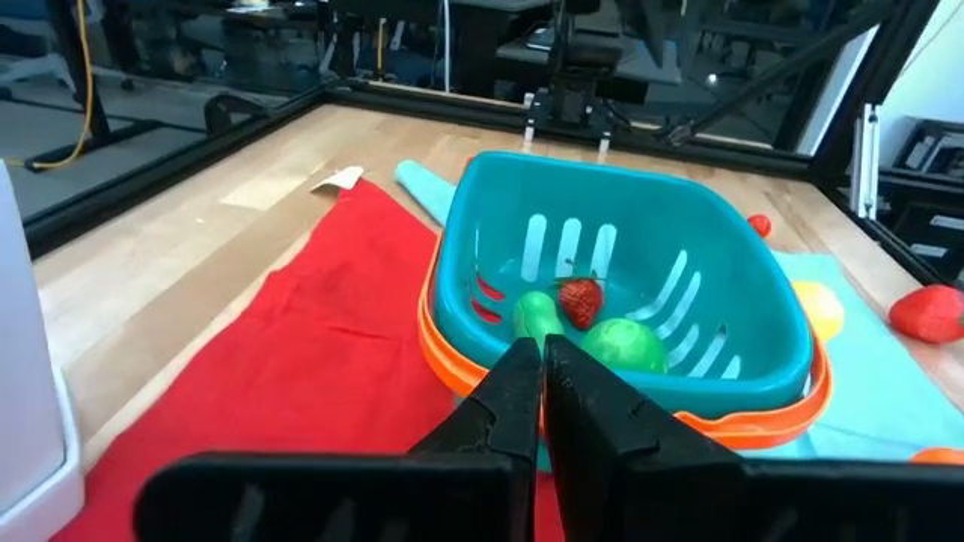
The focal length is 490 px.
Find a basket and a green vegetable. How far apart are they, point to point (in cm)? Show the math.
Basket: at (553, 219), depth ≈ 36.7 cm
Green vegetable: at (621, 341), depth ≈ 25.3 cm
Gap in the image plane ≈ 7.9 cm
Depth gap = 36.7 - 25.3 = 11.4 cm
Distance = √(gap in the image plane² + depth gap²) = √(7.9² + 11.4²) = 13.9 cm
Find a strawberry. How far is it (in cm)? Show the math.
Location: (928, 309)
Edge pixels: (926, 286), (926, 341)
Size in the image = 341 - 286 = 55 px
Physical size ≈ 4.1 cm
Depth = focal length · physical size / size in the image = 490 · 4.1 / 55 = 36.5 cm
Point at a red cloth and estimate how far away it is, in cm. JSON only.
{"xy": [312, 381], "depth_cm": 26.2}
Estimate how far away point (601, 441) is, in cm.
6.1
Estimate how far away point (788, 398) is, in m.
0.177
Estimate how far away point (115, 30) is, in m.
3.282
